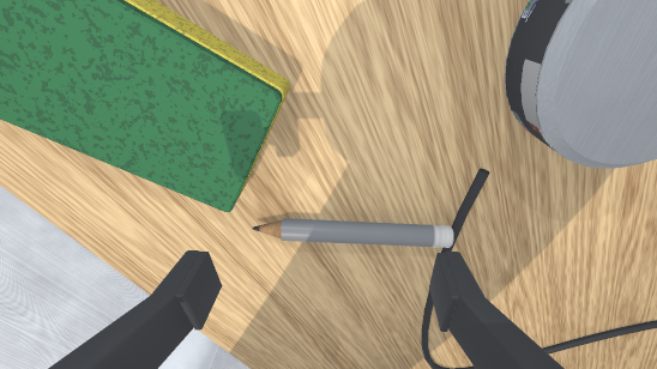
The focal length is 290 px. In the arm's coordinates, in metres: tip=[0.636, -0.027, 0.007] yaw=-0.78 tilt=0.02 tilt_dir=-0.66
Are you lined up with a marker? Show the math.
Marker: at (360, 233)
Going straight down, the gripper lands at: (333, 168)
Error right in the picture: about 0.015 m
Error up in the picture: about -0.035 m
Picture right, in the arm's axes = (cos(yaw), sin(yaw)) = (cos(-0.78), sin(-0.78)) = (0.711, -0.703)
Picture up, in the arm's axes = (-sin(yaw), cos(yaw)) = (0.703, 0.711)
Move = error right * picture right + error up * picture up = 0.015 * (0.711, -0.703) + (-0.035) * (0.703, 0.711) = (-0.014, -0.035) m
Goal = tip + move = (0.636, -0.027) + (-0.014, -0.035) = (0.622, -0.062) m
Length of the move = sqrt((-0.014)^2 + (-0.035)^2) = 0.038 m
Lined up (within 0.02 m)? 0.038 >= 0.02, so no
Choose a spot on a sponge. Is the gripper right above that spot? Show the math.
Sponge: at (125, 86)
Going straight down, the gripper lands at: (333, 168)
Error right in the picture: about -0.073 m
Error up in the picture: about 0.047 m
Picture right, in the arm's axes = (cos(yaw), sin(yaw)) = (cos(-0.78), sin(-0.78)) = (0.711, -0.703)
Picture up, in the arm's axes = (-sin(yaw), cos(yaw)) = (0.703, 0.711)
Move = error right * picture right + error up * picture up = -0.073 * (0.711, -0.703) + 0.047 * (0.703, 0.711) = (-0.019, 0.085) m
Goal = tip + move = (0.636, -0.027) + (-0.019, 0.085) = (0.617, 0.058) m
Length of the move = sqrt((-0.019)^2 + 0.085^2) = 0.087 m
Lined up (within 0.02 m)? 0.087 >= 0.02, so no
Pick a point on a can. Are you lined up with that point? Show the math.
Can: at (622, 73)
Going straight down, the gripper lands at: (333, 168)
Error right in the picture: about 0.099 m
Error up in the picture: about 0.053 m
Picture right, in the arm's axes = (cos(yaw), sin(yaw)) = (cos(-0.78), sin(-0.78)) = (0.711, -0.703)
Picture up, in the arm's axes = (-sin(yaw), cos(yaw)) = (0.703, 0.711)
Move = error right * picture right + error up * picture up = 0.099 * (0.711, -0.703) + 0.053 * (0.703, 0.711) = (0.108, -0.032) m
Goal = tip + move = (0.636, -0.027) + (0.108, -0.032) = (0.744, -0.059) m
Length of the move = sqrt(0.108^2 + (-0.032)^2) = 0.113 m
Lined up (within 0.02 m)? 0.113 >= 0.02, so no
